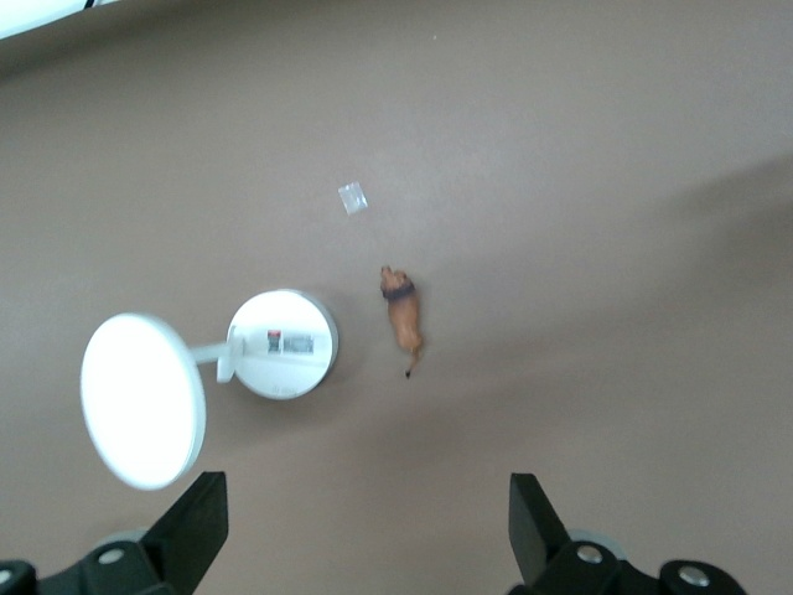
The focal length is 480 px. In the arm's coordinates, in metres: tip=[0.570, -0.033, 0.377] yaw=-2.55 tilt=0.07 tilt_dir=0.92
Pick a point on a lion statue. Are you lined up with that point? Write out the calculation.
Lion statue: at (404, 317)
Spot straight below the gripper: (413, 324)
Gap right in the image ≈ -0.009 m
Gap up in the image ≈ 0.008 m
Image right, in the arm's axes = (cos(yaw), sin(yaw)) = (cos(-2.55), sin(-2.55)) = (-0.830, -0.558)
Image up, in the arm's axes = (-sin(yaw), cos(yaw)) = (0.558, -0.830)
Move = gap right × image right + gap up × image up = -0.009 × (-0.830, -0.558) + 0.008 × (0.558, -0.830) = (0.012, -0.002) m
Goal = tip + move = (0.570, -0.033) + (0.012, -0.002) = (0.582, -0.035) m
Distance to move = √(0.012² + (-0.002)²) = 0.012 m
Lined up (within 0.02 m)? 0.012 < 0.02, so yes
